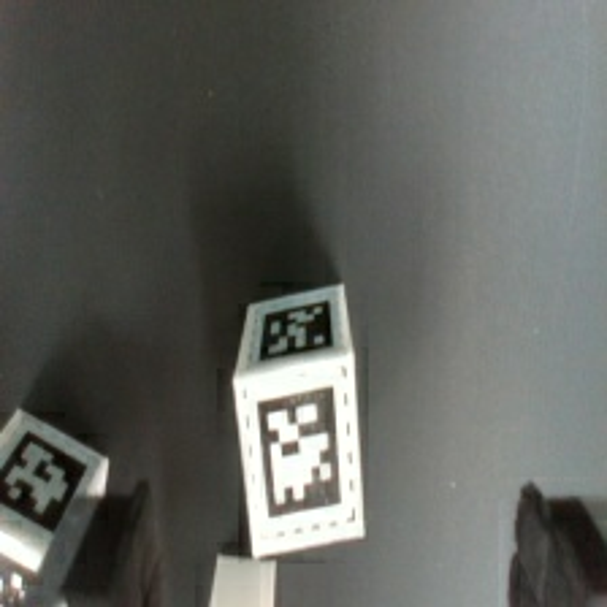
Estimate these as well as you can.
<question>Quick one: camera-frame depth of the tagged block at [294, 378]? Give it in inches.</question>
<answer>4.2 inches</answer>
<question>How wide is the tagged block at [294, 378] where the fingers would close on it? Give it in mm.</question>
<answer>30 millimetres</answer>
